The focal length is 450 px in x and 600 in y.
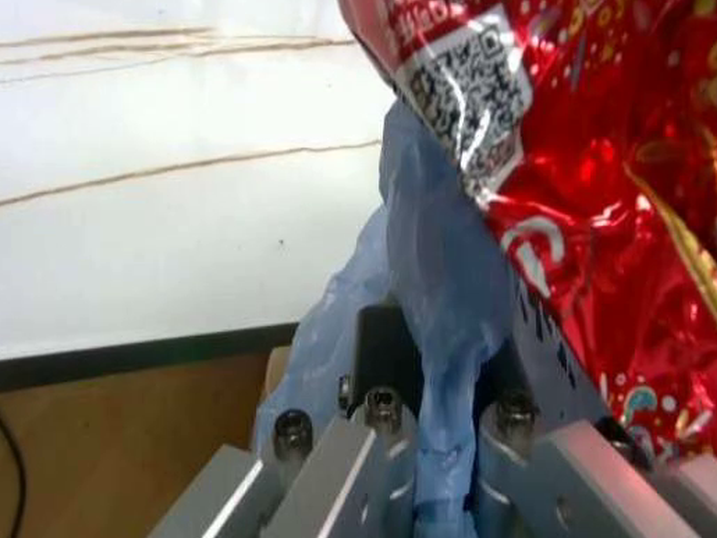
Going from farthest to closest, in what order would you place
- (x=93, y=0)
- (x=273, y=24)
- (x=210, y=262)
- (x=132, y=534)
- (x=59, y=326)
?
(x=132, y=534)
(x=273, y=24)
(x=93, y=0)
(x=210, y=262)
(x=59, y=326)

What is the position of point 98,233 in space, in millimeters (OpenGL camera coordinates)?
(-111, 11, -200)

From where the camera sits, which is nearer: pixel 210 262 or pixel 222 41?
pixel 210 262

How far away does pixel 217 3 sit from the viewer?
0.313 meters

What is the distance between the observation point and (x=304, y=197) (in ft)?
0.859

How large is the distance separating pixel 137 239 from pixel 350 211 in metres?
0.116

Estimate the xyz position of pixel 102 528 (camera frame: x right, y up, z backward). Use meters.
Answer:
(-0.452, -0.345, -0.806)

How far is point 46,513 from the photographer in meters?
0.787

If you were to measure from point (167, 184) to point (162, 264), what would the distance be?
0.120 feet

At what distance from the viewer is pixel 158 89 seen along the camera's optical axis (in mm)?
253

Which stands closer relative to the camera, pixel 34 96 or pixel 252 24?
pixel 34 96

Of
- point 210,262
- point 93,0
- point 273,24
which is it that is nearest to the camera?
point 210,262

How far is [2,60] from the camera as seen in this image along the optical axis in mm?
221

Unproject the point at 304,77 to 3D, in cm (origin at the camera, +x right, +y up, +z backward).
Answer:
(-3.6, 9.8, -31.5)

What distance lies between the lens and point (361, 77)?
34.6cm

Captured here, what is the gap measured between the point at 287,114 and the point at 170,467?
0.783 m

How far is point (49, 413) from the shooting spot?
86.4cm

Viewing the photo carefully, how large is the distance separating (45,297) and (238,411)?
87.5 cm

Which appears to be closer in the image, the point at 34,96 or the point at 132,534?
the point at 34,96

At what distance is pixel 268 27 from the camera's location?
32.5 centimetres

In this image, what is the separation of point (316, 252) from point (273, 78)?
0.351 feet

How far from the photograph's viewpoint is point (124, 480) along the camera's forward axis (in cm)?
85.8

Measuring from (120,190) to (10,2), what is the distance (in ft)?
0.330
